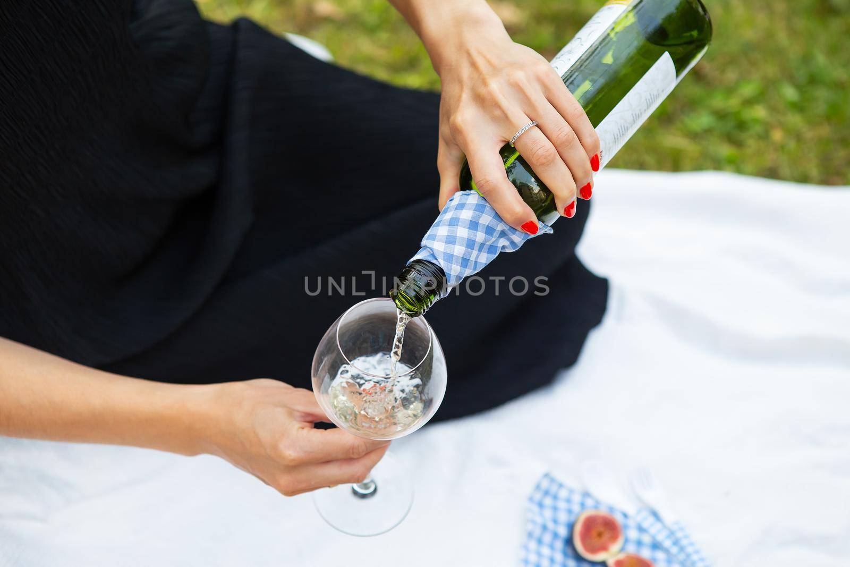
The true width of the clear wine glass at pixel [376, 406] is 8.8 centimetres.
